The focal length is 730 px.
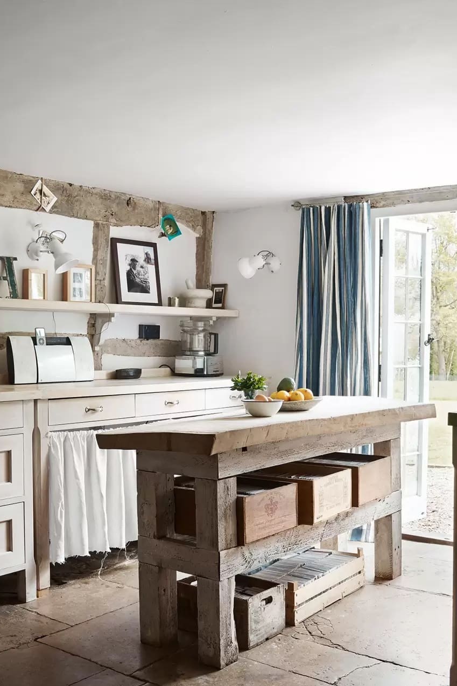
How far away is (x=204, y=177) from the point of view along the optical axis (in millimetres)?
4492

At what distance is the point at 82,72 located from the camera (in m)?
2.71

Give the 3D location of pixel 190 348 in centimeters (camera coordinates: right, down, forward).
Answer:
(-28, 4, 543)

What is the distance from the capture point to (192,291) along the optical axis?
5.43 metres

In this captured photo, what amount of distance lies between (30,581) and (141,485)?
108 centimetres

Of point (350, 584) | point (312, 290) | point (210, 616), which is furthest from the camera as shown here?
point (312, 290)

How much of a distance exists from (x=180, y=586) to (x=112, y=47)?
2.22m

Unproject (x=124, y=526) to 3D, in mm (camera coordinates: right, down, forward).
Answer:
(-593, 1039, 4124)

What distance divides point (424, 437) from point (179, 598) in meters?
2.47

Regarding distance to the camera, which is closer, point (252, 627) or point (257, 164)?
point (252, 627)

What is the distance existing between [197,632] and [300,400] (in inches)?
44.8

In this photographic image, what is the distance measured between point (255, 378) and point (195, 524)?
0.80 meters

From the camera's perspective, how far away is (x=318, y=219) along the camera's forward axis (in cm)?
510

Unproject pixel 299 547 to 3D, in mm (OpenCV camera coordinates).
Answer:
(310, 896, 3195)

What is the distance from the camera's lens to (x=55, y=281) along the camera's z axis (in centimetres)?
462

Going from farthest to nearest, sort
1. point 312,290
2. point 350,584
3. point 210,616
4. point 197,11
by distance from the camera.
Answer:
point 312,290
point 350,584
point 210,616
point 197,11

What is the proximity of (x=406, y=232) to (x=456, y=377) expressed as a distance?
5248mm

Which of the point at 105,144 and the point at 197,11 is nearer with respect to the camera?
the point at 197,11

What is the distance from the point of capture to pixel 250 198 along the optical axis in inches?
204

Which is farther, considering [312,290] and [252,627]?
[312,290]

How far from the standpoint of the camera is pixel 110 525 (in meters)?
4.07

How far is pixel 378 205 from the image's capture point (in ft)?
16.3

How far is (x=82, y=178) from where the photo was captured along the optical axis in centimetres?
452
